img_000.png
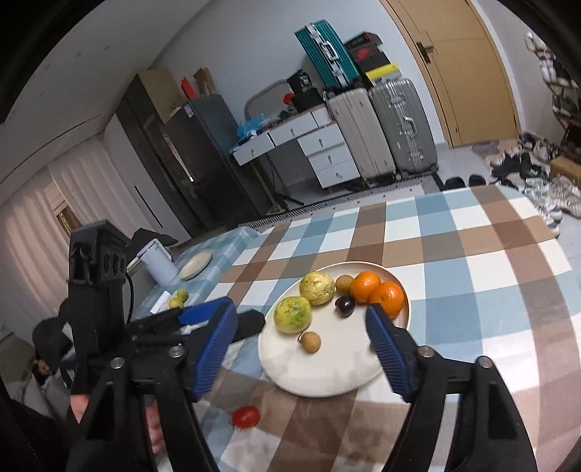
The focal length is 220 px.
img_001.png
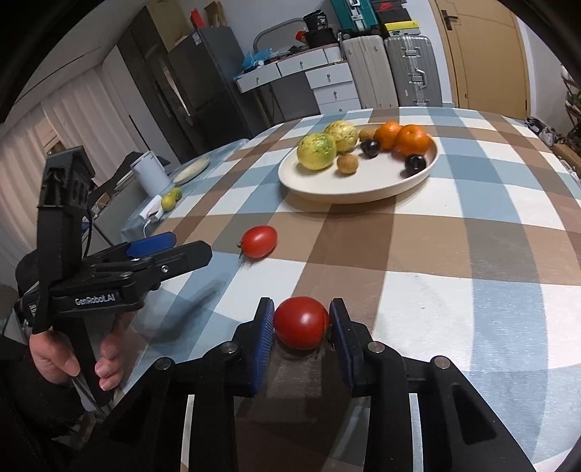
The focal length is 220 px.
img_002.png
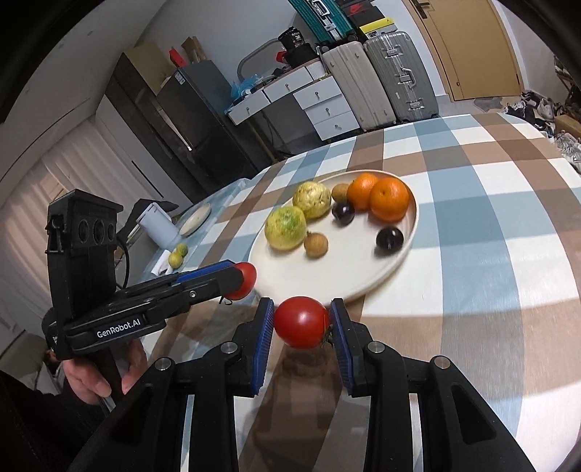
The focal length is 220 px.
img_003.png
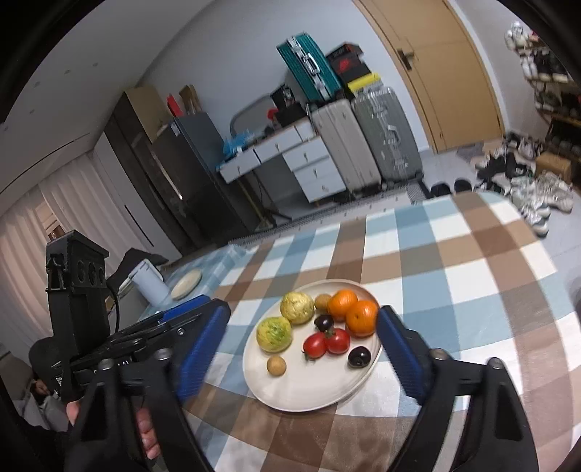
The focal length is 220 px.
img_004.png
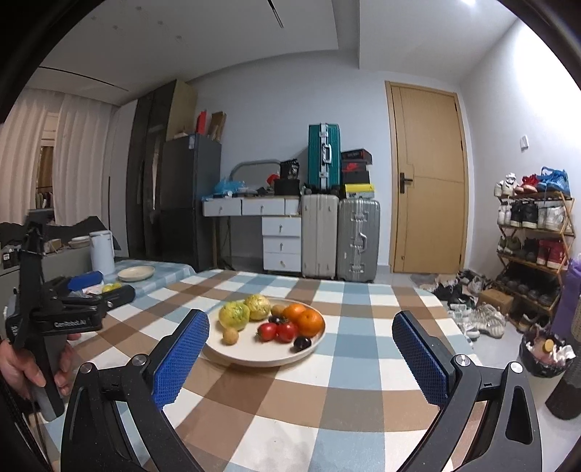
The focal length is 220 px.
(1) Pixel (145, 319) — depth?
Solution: 34.9 centimeters.
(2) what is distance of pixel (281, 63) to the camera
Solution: 206.1 centimeters.
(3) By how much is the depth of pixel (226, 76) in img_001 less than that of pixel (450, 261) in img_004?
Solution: 68.9 centimeters.
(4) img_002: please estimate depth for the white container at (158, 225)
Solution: 98.1 centimeters.
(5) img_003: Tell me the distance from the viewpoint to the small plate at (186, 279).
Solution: 98.9 centimeters.
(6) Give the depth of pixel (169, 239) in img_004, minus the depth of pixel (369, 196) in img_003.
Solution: 50.4 centimeters.
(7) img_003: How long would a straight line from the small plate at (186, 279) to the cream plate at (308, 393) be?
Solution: 95.8 centimeters.
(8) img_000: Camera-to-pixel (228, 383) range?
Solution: 27.1 centimeters.
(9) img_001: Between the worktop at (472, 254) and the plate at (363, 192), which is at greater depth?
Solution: The plate.
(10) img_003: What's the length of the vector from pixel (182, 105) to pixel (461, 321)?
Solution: 297.1 centimeters.
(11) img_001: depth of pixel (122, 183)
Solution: 95.1 centimeters.
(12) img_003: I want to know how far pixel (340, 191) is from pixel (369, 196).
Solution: 25.4 centimeters.
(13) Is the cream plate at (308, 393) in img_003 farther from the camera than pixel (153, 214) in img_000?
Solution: No.
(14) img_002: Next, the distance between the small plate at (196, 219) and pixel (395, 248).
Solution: 92.9 centimeters.
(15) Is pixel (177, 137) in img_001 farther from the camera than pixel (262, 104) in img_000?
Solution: Yes.
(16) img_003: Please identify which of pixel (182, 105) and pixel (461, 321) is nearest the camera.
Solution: Pixel (461, 321).
